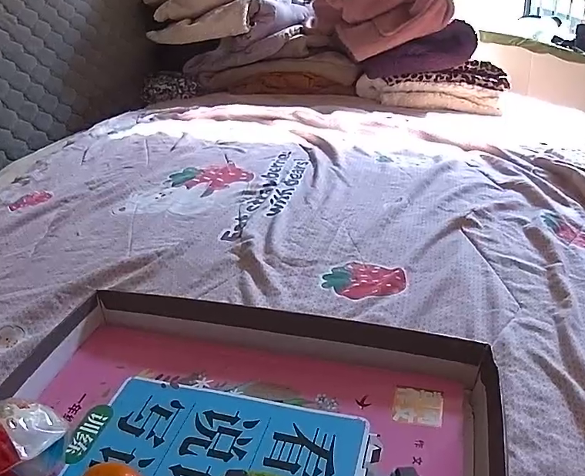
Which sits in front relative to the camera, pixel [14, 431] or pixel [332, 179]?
pixel [14, 431]
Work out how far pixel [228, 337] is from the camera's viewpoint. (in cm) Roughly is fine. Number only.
33
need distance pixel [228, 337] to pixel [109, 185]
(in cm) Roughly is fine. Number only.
39
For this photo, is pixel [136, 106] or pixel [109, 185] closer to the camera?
pixel [109, 185]
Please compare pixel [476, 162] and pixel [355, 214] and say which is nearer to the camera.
pixel [355, 214]
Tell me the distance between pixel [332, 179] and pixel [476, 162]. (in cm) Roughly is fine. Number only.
24
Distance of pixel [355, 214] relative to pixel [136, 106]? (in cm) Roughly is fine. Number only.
98
